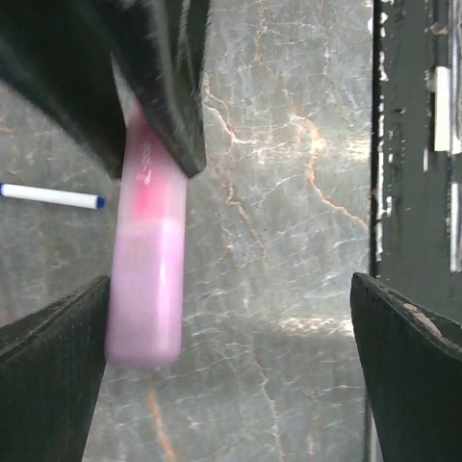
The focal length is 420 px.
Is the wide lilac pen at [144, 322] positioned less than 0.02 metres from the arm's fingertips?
Nope
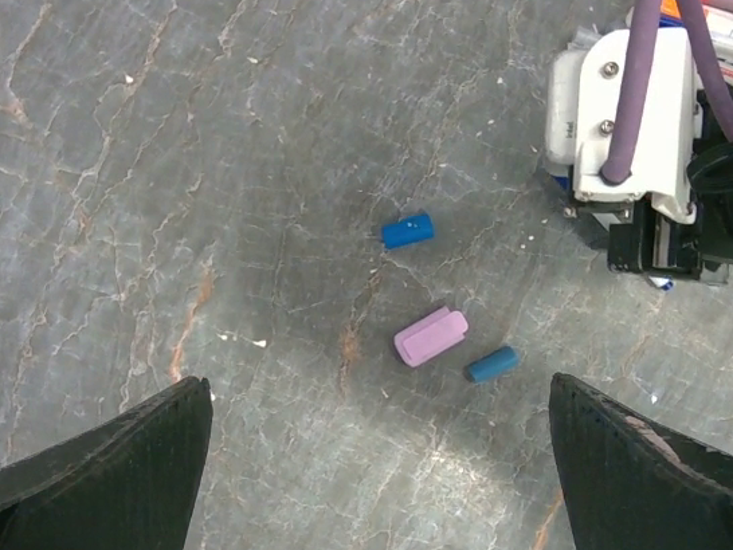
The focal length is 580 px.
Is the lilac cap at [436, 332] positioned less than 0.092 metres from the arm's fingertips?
Nope
